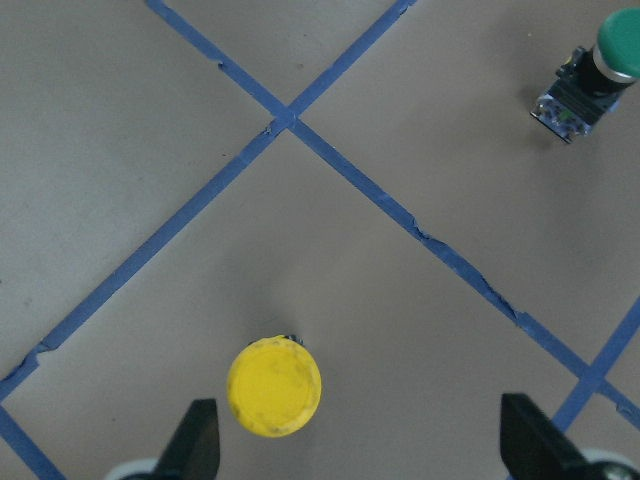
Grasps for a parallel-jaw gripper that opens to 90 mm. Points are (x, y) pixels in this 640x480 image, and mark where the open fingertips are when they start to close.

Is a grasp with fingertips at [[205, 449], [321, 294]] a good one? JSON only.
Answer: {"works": true}

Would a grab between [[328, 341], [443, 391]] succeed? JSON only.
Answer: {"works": false, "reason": "finger_hits_object"}

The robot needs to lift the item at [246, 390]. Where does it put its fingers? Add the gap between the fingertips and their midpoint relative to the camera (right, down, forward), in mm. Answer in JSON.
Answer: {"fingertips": [[231, 335], [327, 426]], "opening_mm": 62, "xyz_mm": [-20, 65, 217]}

